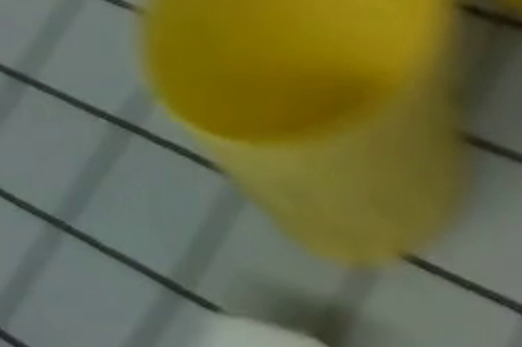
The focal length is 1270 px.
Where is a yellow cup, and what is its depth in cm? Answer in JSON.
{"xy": [297, 22], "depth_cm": 35.7}
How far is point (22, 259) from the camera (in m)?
0.392
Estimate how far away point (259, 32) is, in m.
0.354
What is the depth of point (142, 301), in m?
0.371
